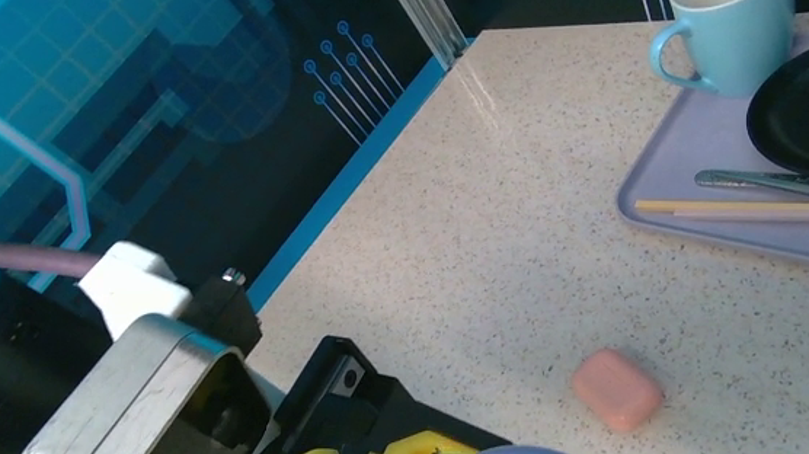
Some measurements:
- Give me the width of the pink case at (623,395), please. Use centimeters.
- around 5.7 centimeters
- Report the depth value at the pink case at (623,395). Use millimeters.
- around 388 millimeters
